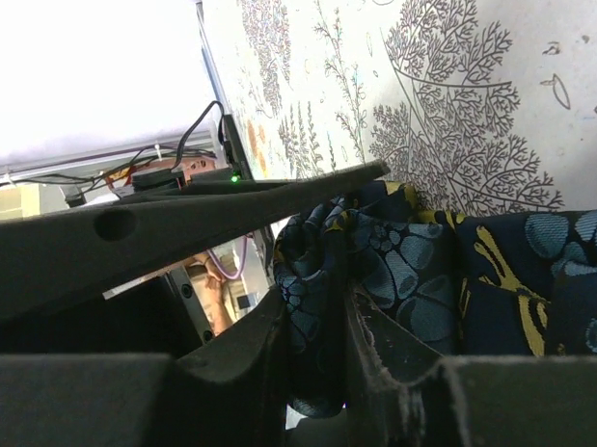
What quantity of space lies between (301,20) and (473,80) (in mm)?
140

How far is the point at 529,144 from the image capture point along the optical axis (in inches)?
3.72

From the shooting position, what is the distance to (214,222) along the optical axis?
0.367ft

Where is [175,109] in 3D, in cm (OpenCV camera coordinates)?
(-22.8, -21.2, 78.8)

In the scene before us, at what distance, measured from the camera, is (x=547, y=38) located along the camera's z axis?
0.276 ft

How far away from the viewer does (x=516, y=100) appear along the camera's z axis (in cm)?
9.5

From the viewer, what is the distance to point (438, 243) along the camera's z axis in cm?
12.1

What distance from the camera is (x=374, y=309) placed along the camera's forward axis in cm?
10.2

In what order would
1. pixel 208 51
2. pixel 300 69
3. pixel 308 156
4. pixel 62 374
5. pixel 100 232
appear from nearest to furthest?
pixel 62 374 → pixel 100 232 → pixel 300 69 → pixel 308 156 → pixel 208 51

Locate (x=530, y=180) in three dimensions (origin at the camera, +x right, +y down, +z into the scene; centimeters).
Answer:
(5.6, -1.0, 9.7)

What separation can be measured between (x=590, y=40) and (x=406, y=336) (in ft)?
0.22

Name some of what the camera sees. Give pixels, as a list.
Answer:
- blue-floral tie [507, 271]

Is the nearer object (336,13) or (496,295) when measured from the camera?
(496,295)

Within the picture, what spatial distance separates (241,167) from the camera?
514 mm

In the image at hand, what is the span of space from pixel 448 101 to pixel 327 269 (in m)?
0.06

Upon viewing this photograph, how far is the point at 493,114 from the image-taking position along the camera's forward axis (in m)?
0.10

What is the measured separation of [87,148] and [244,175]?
457mm

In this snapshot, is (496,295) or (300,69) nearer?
(496,295)
